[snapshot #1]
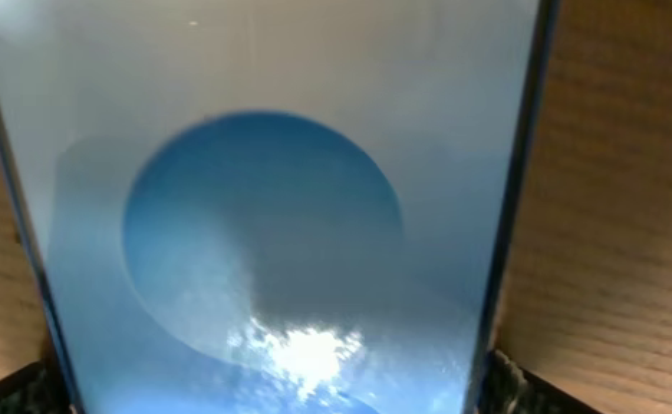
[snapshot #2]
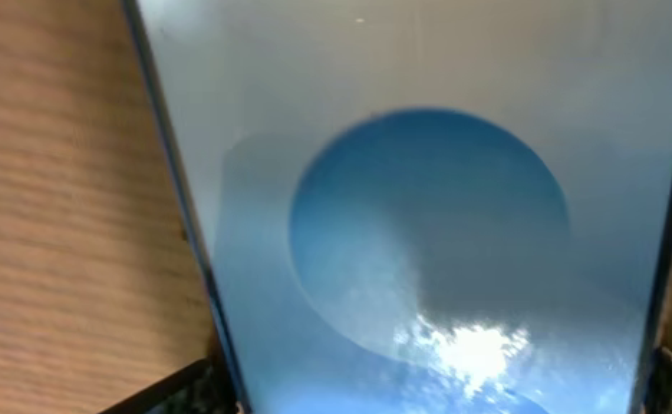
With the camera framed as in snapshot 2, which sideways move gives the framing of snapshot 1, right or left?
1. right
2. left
1. right
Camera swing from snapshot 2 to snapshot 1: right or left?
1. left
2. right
2. right
